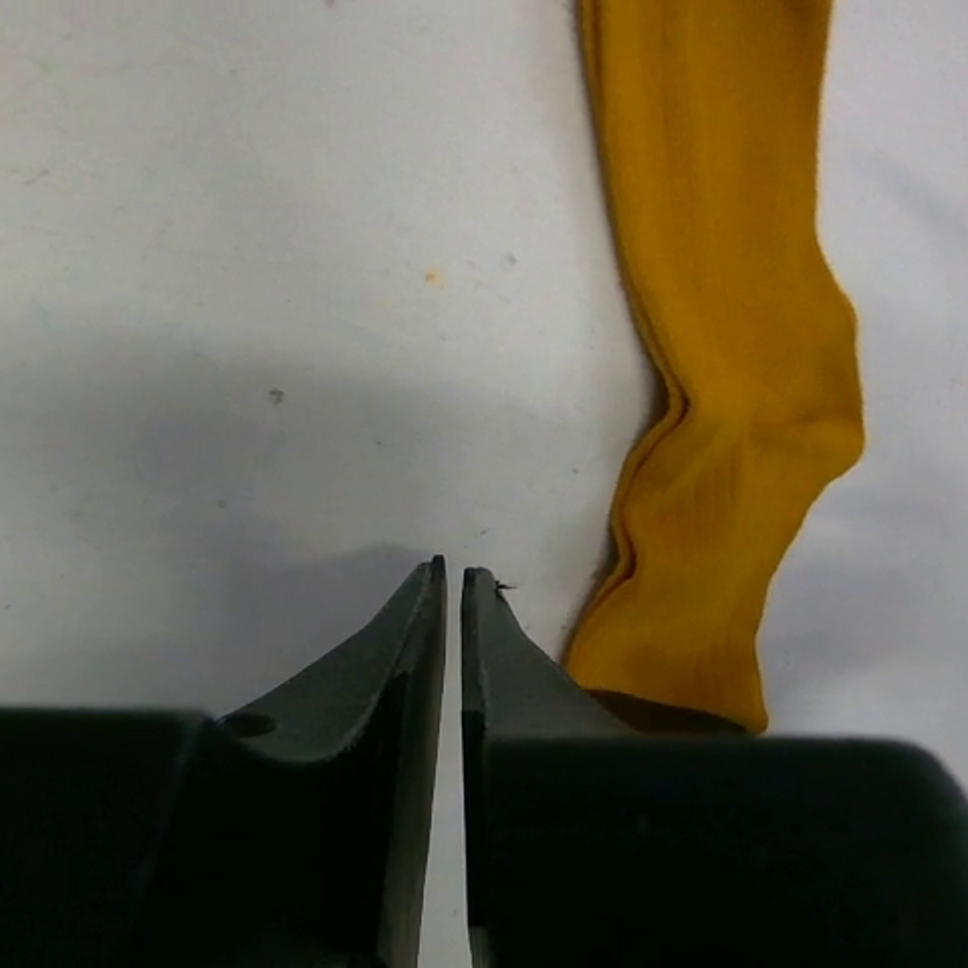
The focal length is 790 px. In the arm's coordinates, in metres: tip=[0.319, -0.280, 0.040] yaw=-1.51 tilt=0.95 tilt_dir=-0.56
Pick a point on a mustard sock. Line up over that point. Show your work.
Mustard sock: pixel (704, 89)
Where the gripper would land: (371, 552)
Error right in the image ≈ 0.096 m
Error up in the image ≈ 0.113 m
Image right, in the arm's axes = (cos(yaw), sin(yaw)) = (cos(-1.51), sin(-1.51)) = (0.061, -0.998)
Image up, in the arm's axes = (-sin(yaw), cos(yaw)) = (0.998, 0.061)
Move = error right × image right + error up × image up = 0.096 × (0.061, -0.998) + 0.113 × (0.998, 0.061) = (0.119, -0.089) m
New position = tip + move = (0.319, -0.280) + (0.119, -0.089) = (0.438, -0.369) m
Length of the move = √(0.119² + (-0.089)²) = 0.149 m
Lined up to begin with (within 0.02 m)? 0.149 ≥ 0.02, so no
